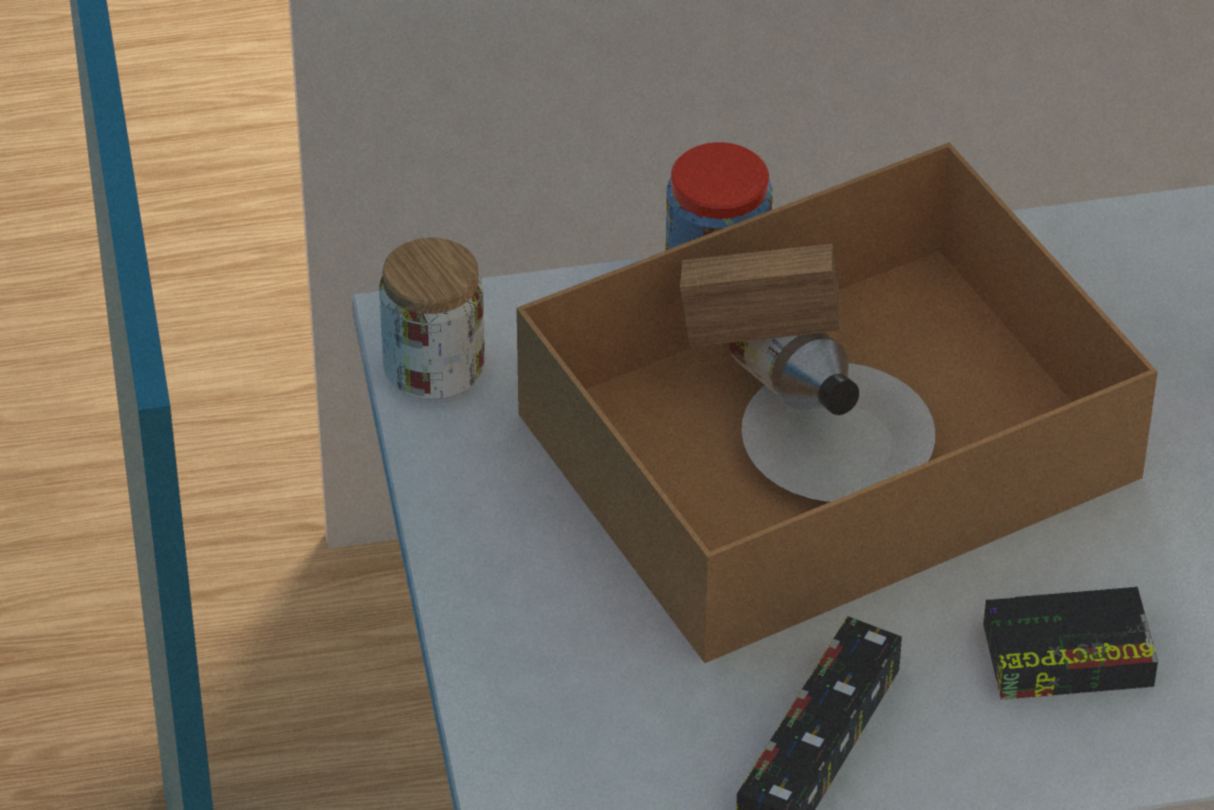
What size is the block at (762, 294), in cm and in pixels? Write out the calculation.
True size ≈ 12.2 cm
Opposite edges: (683, 303), (837, 287)
Apparent size = √((837 - 683)² + (303 - 287)²) = 155 px
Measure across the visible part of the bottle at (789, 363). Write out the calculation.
True size ≈ 5.7 cm
Opposite edges: (787, 336), (794, 408)
Apparent size = √((794 - 787)² + (408 - 336)²) = 72 px
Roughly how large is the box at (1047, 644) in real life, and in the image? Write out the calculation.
True size ≈ 12.3 cm
Opposite edges: (989, 649), (1151, 636)
Apparent size = √((1151 - 989)² + (649 - 636)²) = 163 px
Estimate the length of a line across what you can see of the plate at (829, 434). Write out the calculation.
True size ≈ 15.2 cm
Opposite edges: (749, 456), (928, 409)
Apparent size = √((928 - 749)² + (456 - 409)²) = 185 px
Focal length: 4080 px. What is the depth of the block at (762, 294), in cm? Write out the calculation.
Distance = focal length · true size / apparent size = 4080 · 12.2 / 155 = 321.1 cm
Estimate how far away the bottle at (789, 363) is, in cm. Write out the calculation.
Distance = focal length · true size / apparent size = 4080 · 5.7 / 72 = 323.0 cm
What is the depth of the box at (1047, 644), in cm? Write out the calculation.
Distance = focal length · true size / apparent size = 4080 · 12.3 / 163 = 307.9 cm
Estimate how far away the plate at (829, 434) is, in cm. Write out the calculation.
Distance = focal length · true size / apparent size = 4080 · 15.2 / 185 = 335.2 cm
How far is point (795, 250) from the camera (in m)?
3.21
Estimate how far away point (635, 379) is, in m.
3.30
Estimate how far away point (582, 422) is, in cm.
314.6
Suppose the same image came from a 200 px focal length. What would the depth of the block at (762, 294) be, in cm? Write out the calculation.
Distance = focal length · true size / apparent size = 200 · 12.2 / 155 = 15.7 cm
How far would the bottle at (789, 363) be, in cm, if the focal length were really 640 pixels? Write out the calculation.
Distance = focal length · true size / apparent size = 640 · 5.7 / 72 = 50.7 cm
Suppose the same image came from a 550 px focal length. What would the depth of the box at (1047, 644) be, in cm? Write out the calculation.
Distance = focal length · true size / apparent size = 550 · 12.3 / 163 = 41.5 cm
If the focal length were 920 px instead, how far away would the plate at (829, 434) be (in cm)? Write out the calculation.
Distance = focal length · true size / apparent size = 920 · 15.2 / 185 = 75.6 cm
